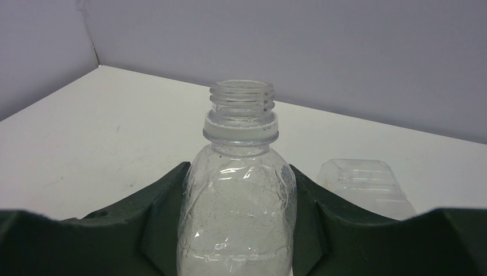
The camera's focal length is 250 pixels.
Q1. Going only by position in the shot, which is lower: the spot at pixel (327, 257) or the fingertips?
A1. In the shot, the spot at pixel (327, 257) appears lower than the fingertips.

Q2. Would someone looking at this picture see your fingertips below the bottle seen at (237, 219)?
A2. No.

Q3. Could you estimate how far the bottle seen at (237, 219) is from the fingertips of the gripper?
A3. Something like 5.8 cm.

